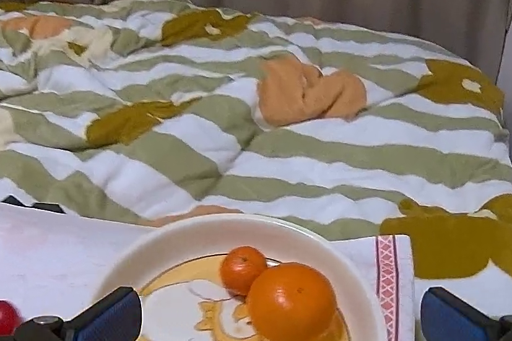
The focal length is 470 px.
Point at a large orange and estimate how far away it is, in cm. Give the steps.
Position in the image: (290, 301)
Edge pixels: (260, 274), (323, 336)
Size in the image = sqrt((323 - 260)^2 + (336 - 274)^2) = 88 px
Physical size: about 5.6 cm
Distance = focal length * physical size / size in the image = 470 * 5.6 / 88 = 29.9 cm
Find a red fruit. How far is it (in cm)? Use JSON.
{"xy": [0, 317], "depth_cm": 27.8}
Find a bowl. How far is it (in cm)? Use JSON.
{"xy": [173, 265], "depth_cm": 34.4}
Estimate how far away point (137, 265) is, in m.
0.325
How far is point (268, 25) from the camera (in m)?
1.139
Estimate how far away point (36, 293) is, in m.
0.323
